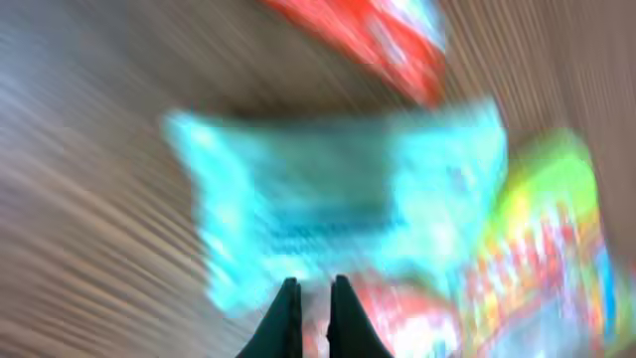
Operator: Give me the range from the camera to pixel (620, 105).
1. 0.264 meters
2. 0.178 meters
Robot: 2
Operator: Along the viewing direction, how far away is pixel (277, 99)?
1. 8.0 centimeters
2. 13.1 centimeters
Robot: 2
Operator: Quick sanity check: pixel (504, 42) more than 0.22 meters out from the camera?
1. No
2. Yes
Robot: 1
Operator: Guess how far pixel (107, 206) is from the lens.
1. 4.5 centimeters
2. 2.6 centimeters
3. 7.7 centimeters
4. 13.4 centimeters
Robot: 4
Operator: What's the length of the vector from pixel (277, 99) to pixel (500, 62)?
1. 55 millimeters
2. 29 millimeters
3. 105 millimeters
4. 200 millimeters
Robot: 3
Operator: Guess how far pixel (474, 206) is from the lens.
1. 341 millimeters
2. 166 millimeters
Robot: 2
